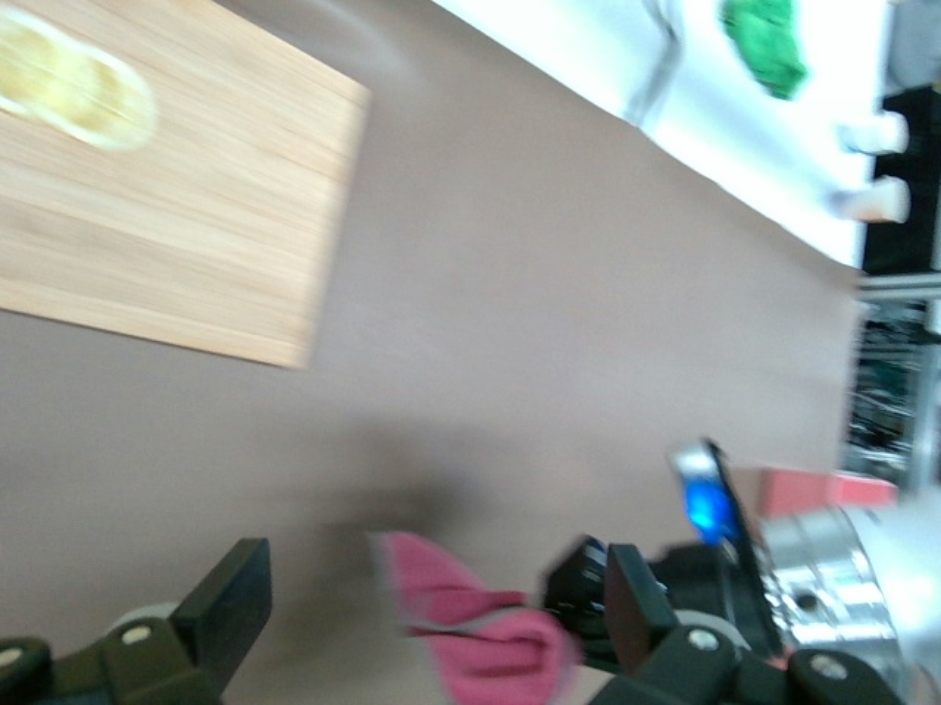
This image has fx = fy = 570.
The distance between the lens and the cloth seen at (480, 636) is 32.7 centimeters.
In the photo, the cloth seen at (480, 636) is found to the right of the gripper.
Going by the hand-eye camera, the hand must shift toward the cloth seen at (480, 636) down.
